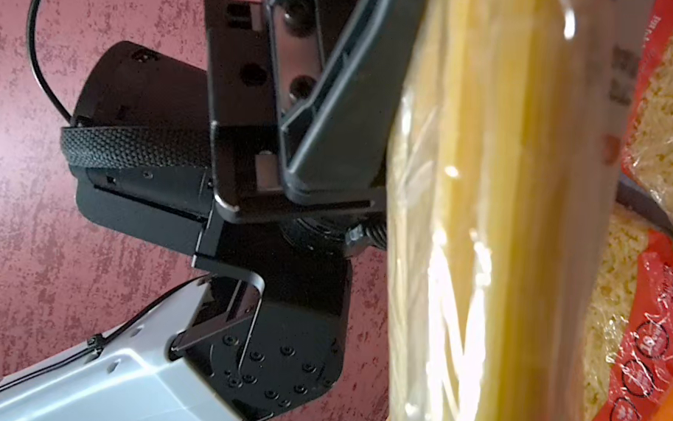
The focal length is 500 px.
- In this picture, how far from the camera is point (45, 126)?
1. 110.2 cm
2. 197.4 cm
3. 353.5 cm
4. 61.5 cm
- 4.
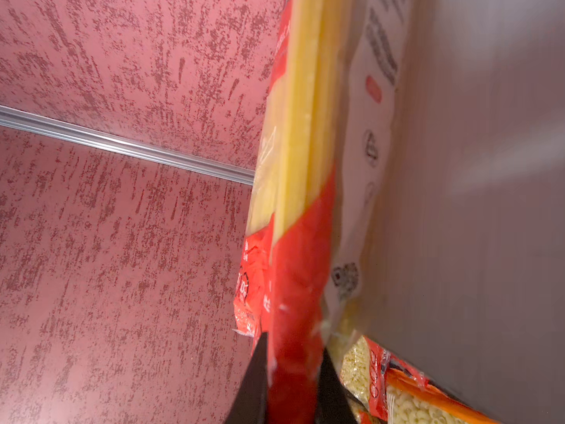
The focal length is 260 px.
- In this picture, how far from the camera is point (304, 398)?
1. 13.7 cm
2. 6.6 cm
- 2.
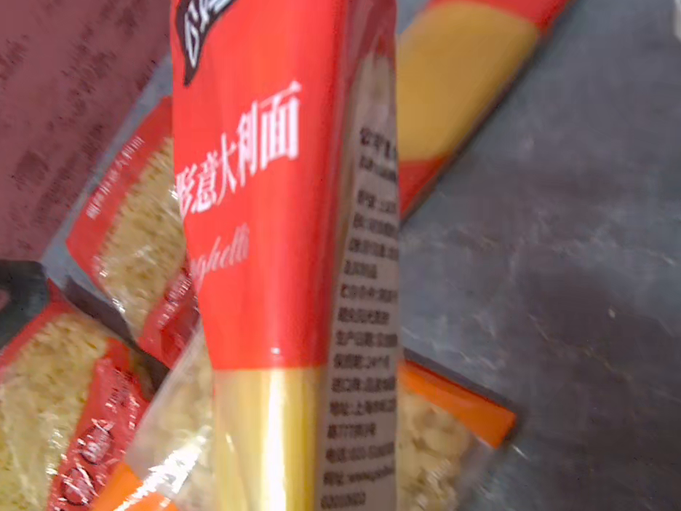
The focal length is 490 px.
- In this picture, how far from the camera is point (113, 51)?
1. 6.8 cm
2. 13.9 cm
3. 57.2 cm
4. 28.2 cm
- 3.
